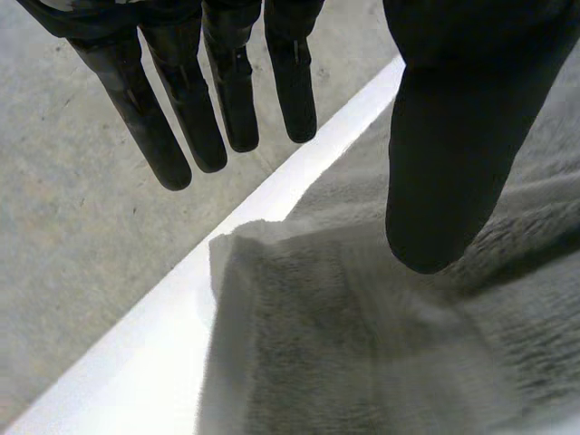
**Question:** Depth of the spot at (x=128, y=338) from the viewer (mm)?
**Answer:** roughly 424 millimeters

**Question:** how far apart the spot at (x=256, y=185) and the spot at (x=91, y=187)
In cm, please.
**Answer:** roughly 24.4 centimeters

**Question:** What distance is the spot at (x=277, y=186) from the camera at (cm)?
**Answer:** roughly 54.1 centimeters

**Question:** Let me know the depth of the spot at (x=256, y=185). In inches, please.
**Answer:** roughly 23.7 inches

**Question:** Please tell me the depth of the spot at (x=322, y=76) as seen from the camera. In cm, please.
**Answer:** roughly 67.2 centimeters

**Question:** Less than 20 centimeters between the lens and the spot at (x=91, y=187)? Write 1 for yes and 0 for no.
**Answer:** 0

